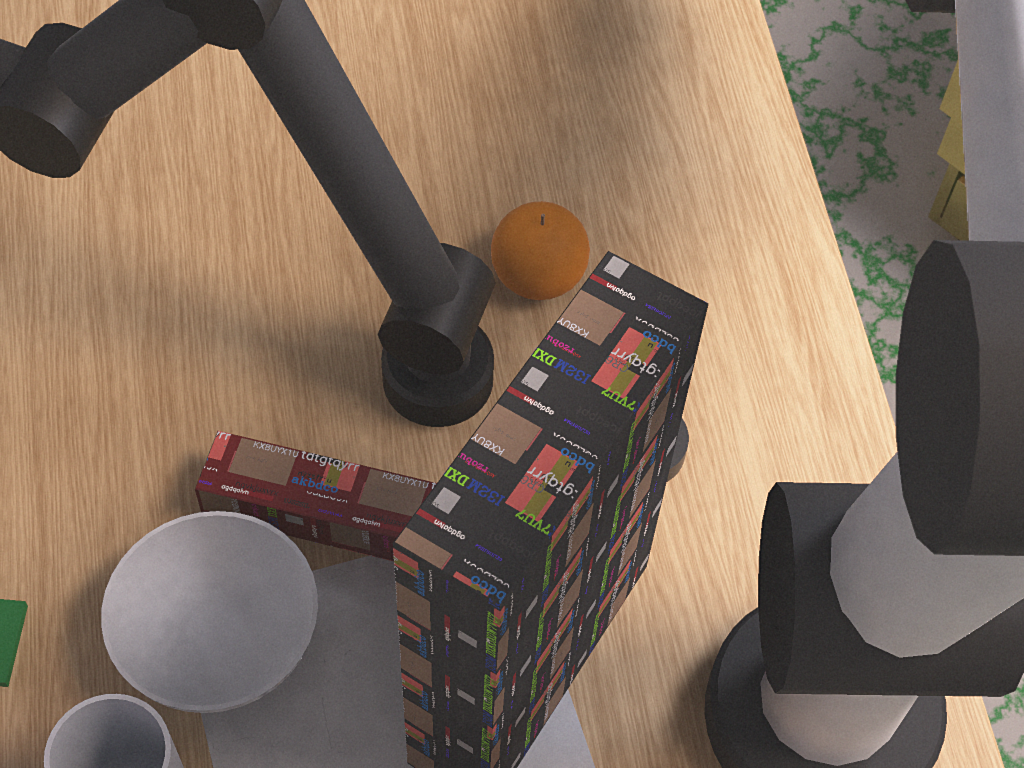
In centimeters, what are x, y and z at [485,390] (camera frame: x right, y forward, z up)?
(-1.8, 115.5, -0.4)

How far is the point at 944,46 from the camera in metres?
2.519

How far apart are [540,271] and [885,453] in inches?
10.43

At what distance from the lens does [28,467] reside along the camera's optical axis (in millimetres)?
1140

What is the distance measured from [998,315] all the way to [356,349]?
694 mm

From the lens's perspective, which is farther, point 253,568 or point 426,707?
point 253,568

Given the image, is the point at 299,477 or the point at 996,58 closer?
the point at 996,58

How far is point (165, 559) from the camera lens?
108.3 centimetres

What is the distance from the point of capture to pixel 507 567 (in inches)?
30.37

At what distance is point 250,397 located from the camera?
117.3 centimetres

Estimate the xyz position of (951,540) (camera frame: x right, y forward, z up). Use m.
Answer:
(0.147, 0.575, -0.052)

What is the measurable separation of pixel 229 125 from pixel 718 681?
1.848ft

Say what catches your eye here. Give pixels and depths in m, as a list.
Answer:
- box (310,494): 1.094 m

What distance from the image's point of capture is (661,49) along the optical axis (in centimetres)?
134.4

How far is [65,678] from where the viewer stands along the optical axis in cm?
106.6

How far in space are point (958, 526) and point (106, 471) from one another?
0.709 m

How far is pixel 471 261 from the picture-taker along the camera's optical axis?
1094 millimetres
